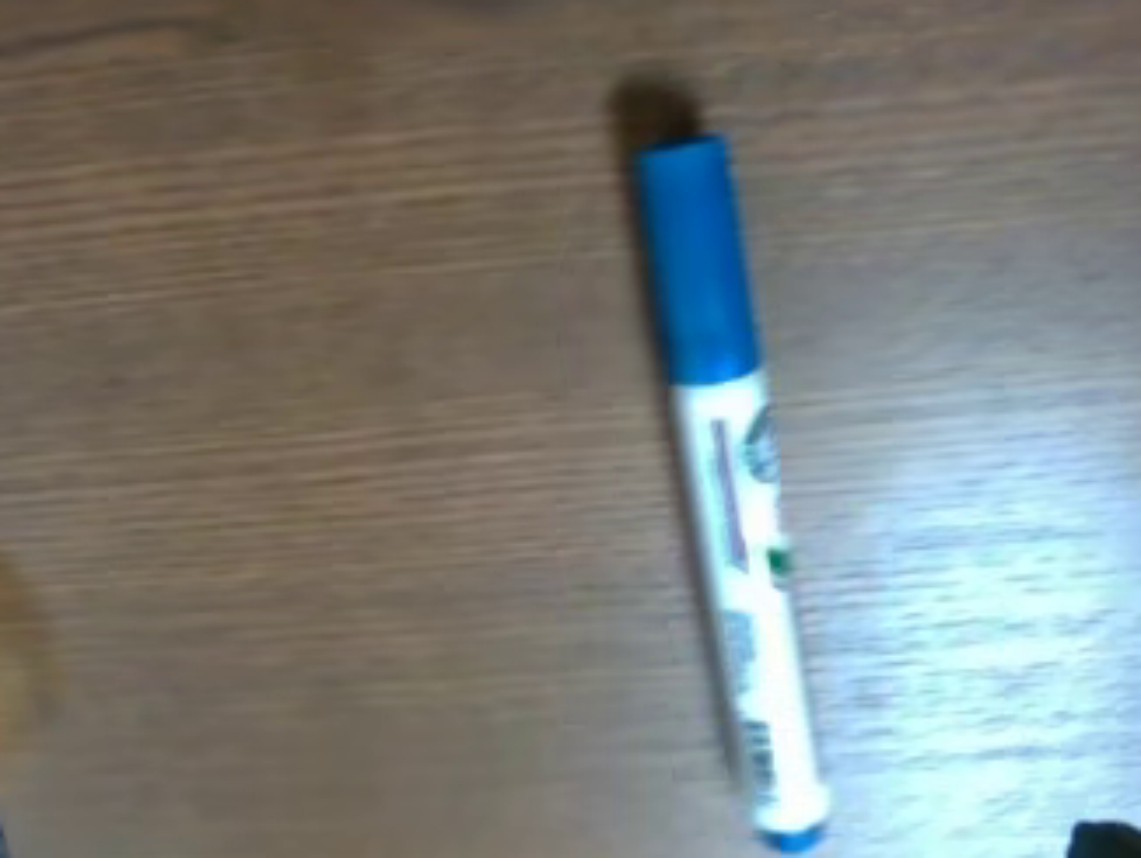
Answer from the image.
Any idea how wide the blue-capped marker is? Answer in a sentence.
From the image, the width of the blue-capped marker is estimated at 15 millimetres.
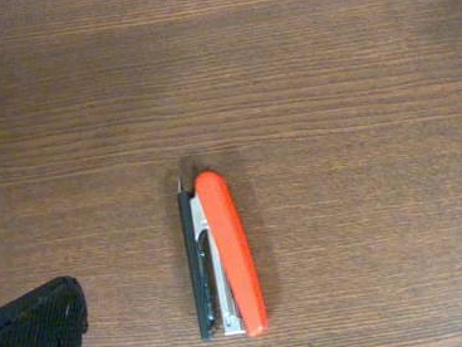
Any idea how wide the orange-red cutter is? Answer in a sentence.
From the image, the width of the orange-red cutter is estimated at 39 millimetres.
